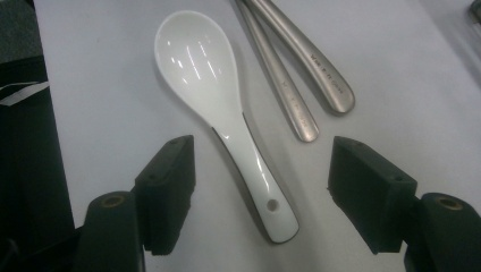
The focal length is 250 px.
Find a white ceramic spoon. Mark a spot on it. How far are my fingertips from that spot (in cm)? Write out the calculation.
Where the fingertips would meet: pixel (259, 150), depth ≈ 11.2 cm
White ceramic spoon: pixel (219, 90), depth ≈ 14.5 cm
Ahead = object depth - fingertip depth = 14.5 - 11.2 = 3.3 cm
Right of the fingertips ≈ -2.1 cm
Down from the fingertips ≈ -3.4 cm
Distance = sqrt(ahead^2 + right^2 + down^2) = sqrt(3.3^2 + (-2.1)^2 + (-3.4)^2) = 5.2 cm
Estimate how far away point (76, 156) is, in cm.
14.0
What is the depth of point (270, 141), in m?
0.142
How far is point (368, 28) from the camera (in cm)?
16.1
